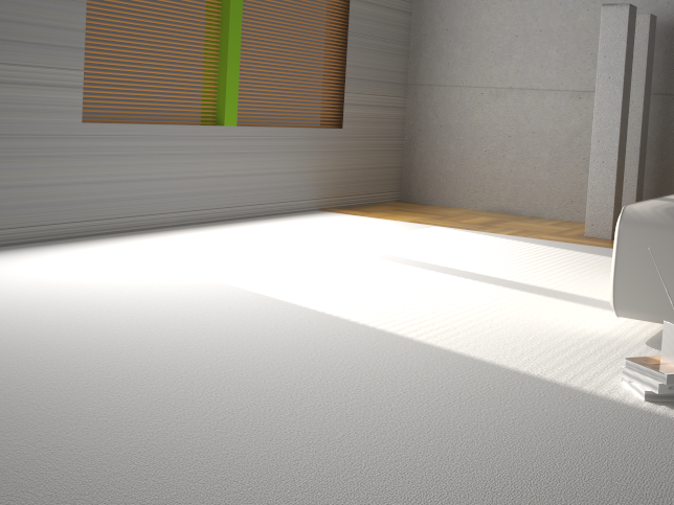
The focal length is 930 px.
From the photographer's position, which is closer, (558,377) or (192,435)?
(192,435)

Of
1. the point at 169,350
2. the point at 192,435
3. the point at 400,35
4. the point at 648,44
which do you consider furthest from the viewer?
the point at 400,35

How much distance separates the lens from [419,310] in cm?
396

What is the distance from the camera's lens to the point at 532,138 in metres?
7.85

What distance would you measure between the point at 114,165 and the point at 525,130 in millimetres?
3818

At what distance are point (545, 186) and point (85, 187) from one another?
408cm

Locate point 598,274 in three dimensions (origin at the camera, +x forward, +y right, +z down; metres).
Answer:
(5.12, 1.44, 0.12)

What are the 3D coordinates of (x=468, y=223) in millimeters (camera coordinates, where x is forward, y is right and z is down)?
(7174, 1020, -229)

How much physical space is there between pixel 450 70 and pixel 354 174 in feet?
4.41

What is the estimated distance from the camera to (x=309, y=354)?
3160 mm

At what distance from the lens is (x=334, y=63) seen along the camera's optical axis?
25.5 feet

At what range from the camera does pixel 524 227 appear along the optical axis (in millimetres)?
7114

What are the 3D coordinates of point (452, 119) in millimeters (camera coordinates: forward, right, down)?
(8232, 1041, -1194)

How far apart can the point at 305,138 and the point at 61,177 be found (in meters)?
2.40

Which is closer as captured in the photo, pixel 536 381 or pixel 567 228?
pixel 536 381

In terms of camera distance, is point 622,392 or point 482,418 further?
point 622,392

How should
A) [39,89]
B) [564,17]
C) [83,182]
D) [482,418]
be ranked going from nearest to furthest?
[482,418] < [39,89] < [83,182] < [564,17]

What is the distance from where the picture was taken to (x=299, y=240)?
5.74 m

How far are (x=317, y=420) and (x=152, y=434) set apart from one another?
1.44 ft

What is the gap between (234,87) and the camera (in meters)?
6.35

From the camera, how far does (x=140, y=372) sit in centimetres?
286

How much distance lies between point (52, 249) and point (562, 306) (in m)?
2.64

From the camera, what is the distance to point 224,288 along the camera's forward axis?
13.7 feet
